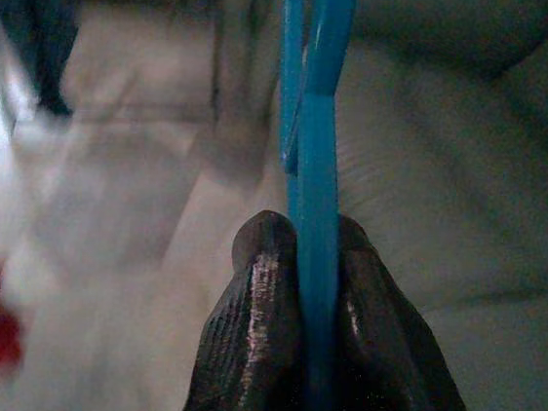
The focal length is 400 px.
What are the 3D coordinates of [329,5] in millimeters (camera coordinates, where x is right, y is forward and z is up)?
(9, 68, 34)

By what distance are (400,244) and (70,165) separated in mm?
779

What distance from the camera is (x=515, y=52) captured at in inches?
33.48

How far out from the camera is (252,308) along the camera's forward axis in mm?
61

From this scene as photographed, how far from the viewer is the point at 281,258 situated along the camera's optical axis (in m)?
0.070

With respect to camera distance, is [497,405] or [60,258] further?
[60,258]

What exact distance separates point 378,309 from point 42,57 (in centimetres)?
54.5

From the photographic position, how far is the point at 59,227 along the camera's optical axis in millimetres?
821

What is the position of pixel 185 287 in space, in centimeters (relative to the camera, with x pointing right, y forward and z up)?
(-17.9, 79.5, -16.9)

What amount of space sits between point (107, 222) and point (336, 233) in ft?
2.841

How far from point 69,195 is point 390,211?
2.310 ft

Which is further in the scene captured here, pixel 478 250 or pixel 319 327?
pixel 478 250

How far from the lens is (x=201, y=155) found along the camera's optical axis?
1018 millimetres

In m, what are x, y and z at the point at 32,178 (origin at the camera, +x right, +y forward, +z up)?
(-0.542, 0.873, 0.059)

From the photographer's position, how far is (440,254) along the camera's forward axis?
0.466m

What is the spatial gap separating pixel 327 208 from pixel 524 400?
41.2 cm

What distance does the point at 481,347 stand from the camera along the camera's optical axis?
402 mm

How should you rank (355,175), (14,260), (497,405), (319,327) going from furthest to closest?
1. (14,260)
2. (355,175)
3. (497,405)
4. (319,327)

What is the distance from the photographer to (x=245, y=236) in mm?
82

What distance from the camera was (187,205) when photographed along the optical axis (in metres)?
0.915

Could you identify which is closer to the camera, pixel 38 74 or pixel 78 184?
pixel 38 74

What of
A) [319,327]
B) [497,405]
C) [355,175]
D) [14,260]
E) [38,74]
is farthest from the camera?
[14,260]

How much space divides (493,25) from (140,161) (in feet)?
2.760
